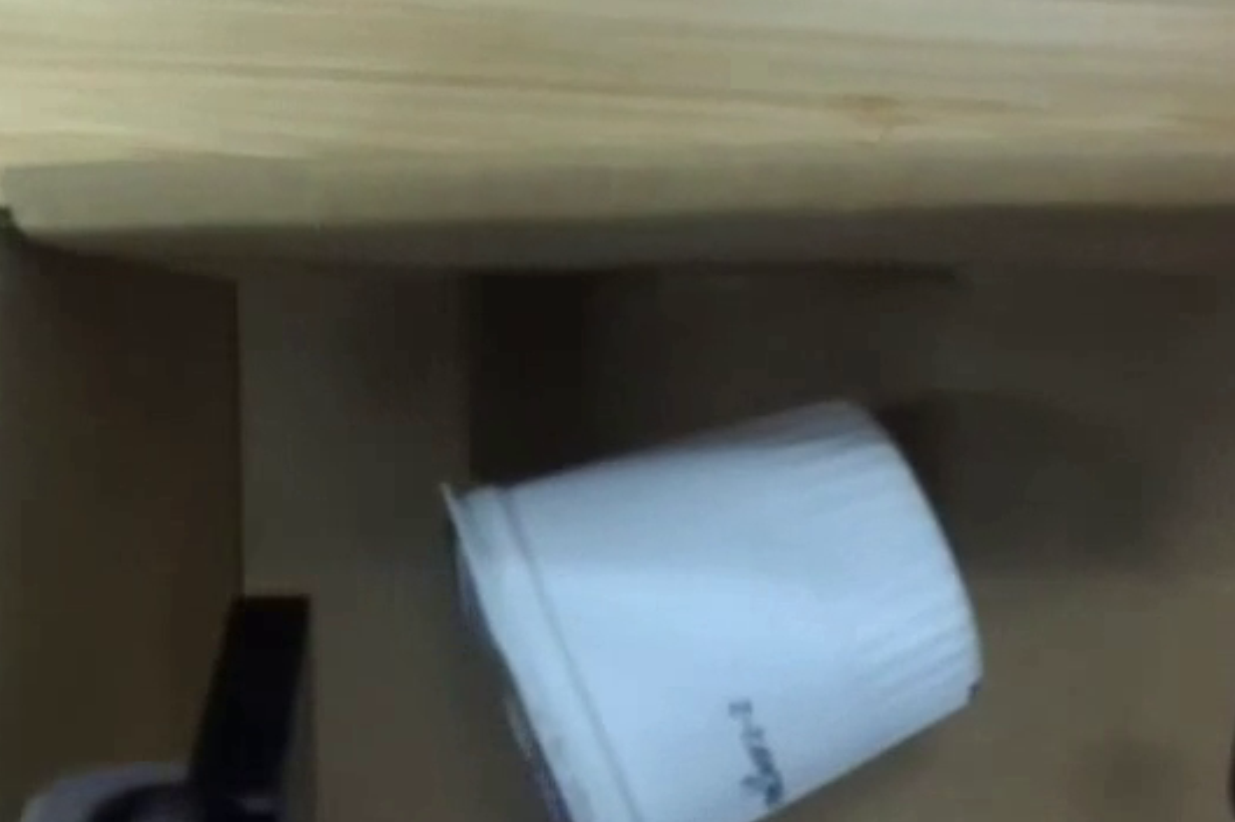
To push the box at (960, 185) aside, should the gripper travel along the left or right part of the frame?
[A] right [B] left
[A] right
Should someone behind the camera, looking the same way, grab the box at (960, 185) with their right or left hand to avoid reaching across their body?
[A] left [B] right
[B] right
